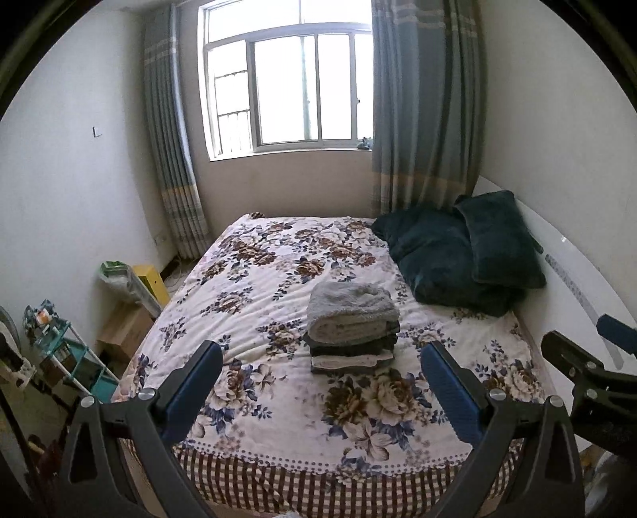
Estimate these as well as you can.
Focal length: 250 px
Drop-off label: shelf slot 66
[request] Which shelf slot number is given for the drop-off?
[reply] Slot 66
[request] Which is the more distant of the spot at x=433, y=183 and the bed at x=255, y=295? Answer in a sentence.
[reply] Between the bed at x=255, y=295 and the spot at x=433, y=183, the one that lies farther from the camera is the spot at x=433, y=183.
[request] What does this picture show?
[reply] A bedroom seen past dark gripper jaws, with a flower-patterned bed holding a folded stack of fabric and dark bedding, near a bright window with curtains.
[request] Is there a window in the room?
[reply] Yes, there is.
